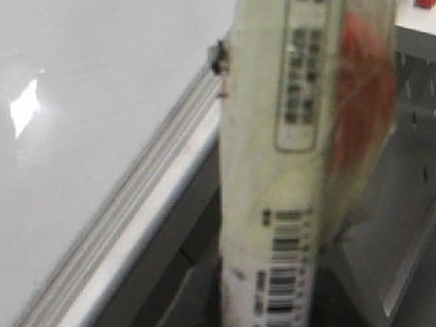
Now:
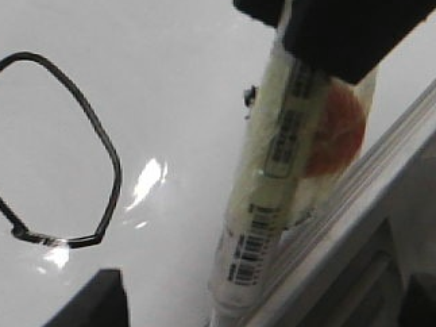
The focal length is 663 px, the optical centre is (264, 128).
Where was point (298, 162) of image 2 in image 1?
moved
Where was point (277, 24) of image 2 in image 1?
moved
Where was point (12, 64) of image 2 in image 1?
out of view
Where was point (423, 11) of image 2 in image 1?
moved
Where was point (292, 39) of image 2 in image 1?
moved
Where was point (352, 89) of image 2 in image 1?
moved
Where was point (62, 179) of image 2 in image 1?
out of view
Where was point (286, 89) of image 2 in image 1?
moved
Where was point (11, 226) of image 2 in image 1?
out of view
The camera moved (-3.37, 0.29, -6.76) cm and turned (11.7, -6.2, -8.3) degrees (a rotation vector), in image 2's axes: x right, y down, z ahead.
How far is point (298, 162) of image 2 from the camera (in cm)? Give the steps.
Match in image 1: it moved, so can't triangulate
Depth by eye ≈ 15.4 cm
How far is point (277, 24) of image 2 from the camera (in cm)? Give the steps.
Match in image 1: it moved, so can't triangulate
Depth by eye ≈ 14.6 cm
